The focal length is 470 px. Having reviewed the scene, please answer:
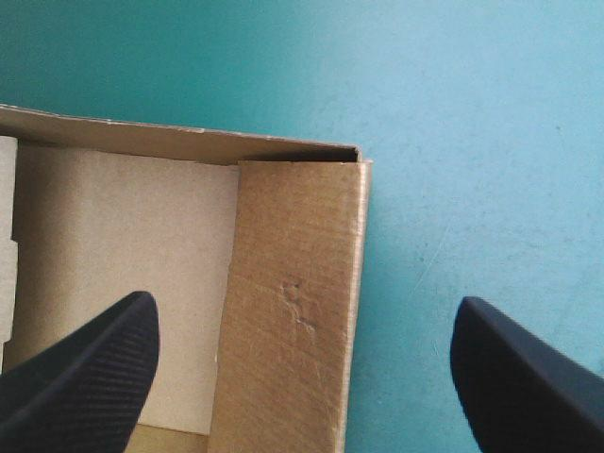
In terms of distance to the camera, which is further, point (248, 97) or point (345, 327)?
point (248, 97)

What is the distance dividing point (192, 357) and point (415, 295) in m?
0.151

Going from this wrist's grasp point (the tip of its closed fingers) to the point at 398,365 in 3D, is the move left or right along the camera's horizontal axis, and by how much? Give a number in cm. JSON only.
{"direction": "right", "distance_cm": 6.0}

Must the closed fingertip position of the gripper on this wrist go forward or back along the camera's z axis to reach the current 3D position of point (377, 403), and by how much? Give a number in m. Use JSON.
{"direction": "forward", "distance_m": 0.172}

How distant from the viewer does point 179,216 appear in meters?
0.318

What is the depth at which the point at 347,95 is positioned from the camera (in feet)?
1.036

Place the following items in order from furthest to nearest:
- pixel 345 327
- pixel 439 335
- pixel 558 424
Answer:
pixel 439 335
pixel 345 327
pixel 558 424

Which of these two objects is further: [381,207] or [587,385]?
[381,207]

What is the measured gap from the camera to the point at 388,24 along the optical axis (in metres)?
0.316

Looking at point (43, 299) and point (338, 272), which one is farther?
point (43, 299)

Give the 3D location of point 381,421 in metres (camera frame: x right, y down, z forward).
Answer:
(0.050, 0.135, 0.293)

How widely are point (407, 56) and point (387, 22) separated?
0.027 m

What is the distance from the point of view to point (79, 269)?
0.323 metres

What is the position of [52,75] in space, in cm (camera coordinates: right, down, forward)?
(-18.5, -9.6, 35.0)

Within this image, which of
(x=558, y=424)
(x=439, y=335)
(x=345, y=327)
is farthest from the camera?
(x=439, y=335)

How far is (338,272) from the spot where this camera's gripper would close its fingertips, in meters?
0.075

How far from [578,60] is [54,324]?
38.4 centimetres

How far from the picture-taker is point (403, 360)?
29.5cm

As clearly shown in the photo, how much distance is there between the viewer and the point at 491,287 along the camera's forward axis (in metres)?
0.291

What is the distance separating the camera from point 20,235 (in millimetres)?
329

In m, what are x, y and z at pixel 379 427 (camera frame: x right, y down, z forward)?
(0.049, 0.139, 0.293)

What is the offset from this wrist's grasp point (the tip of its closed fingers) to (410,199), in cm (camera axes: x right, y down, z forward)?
(7.0, -3.5, 18.1)

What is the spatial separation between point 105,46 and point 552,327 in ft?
1.170

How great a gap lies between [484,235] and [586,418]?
23.7 cm

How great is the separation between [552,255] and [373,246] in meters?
0.108

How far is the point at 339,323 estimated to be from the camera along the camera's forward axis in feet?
0.637

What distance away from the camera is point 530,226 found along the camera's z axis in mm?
290
